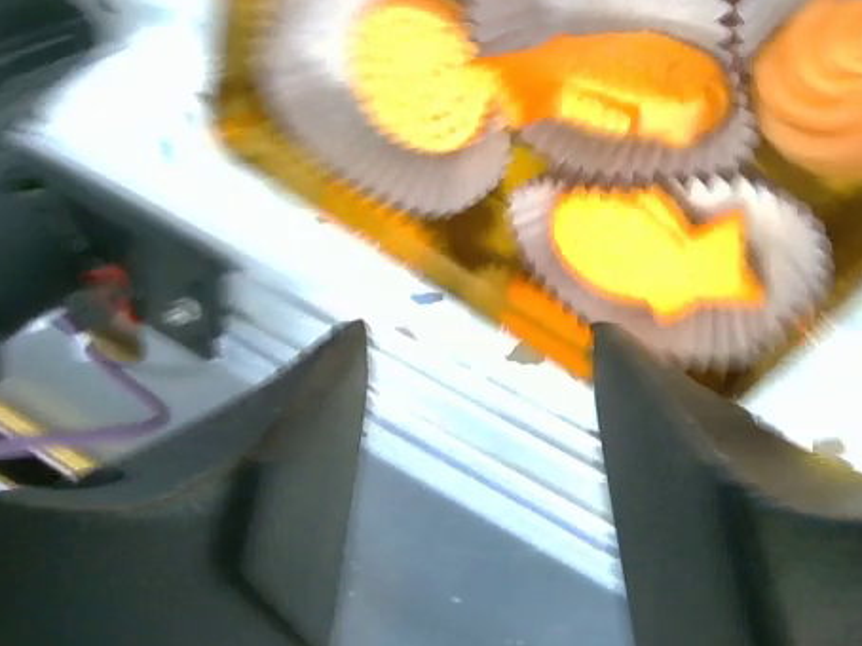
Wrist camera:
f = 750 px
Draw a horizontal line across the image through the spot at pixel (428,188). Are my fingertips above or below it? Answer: below
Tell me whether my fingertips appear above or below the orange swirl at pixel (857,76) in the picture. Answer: below
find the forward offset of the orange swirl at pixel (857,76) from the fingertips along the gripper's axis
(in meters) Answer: 0.045
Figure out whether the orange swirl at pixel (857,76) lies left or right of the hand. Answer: right
